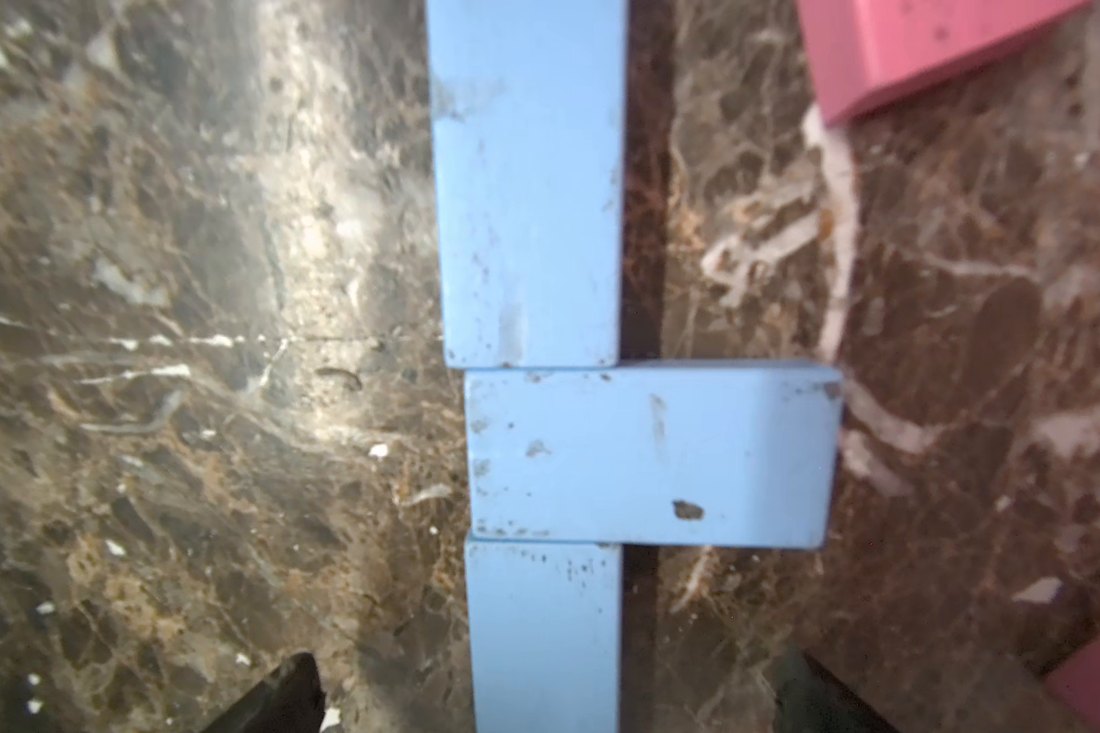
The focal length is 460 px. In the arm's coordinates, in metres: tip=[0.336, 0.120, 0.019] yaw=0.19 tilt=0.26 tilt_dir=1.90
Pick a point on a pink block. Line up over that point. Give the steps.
Pink block: at (885, 48)
Spot straight below the gripper: (546, 675)
Offset right in the image: about 0.044 m
Offset up in the image: about 0.101 m
Image right, in the arm's axes = (cos(yaw), sin(yaw)) = (cos(0.19), sin(0.19)) = (0.982, 0.189)
Image up, in the arm's axes = (-sin(yaw), cos(yaw)) = (-0.189, 0.982)
Move = offset right * image right + offset up * image up = 0.044 * (0.982, 0.189) + 0.101 * (-0.189, 0.982) = (0.024, 0.107) m
Target = tip + move = (0.336, 0.120) + (0.024, 0.107) = (0.360, 0.227) m
Length of the move = sqrt(0.024^2 + 0.107^2) = 0.110 m
Lined up to begin with (within 0.02 m)? 0.110 >= 0.02, so no
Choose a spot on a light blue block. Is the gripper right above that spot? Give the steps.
Light blue block: at (525, 63)
Spot straight below the gripper: (546, 675)
Offset right in the image: about -0.004 m
Offset up in the image: about 0.102 m
Image right, in the arm's axes = (cos(yaw), sin(yaw)) = (cos(0.19), sin(0.19)) = (0.982, 0.189)
Image up, in the arm's axes = (-sin(yaw), cos(yaw)) = (-0.189, 0.982)
Move = offset right * image right + offset up * image up = -0.004 * (0.982, 0.189) + 0.102 * (-0.189, 0.982) = (-0.023, 0.099) m
Target = tip + move = (0.336, 0.120) + (-0.023, 0.099) = (0.313, 0.219) m
Length of the move = sqrt((-0.023)^2 + 0.099^2) = 0.102 m
Lined up (within 0.02 m)? 0.102 >= 0.02, so no
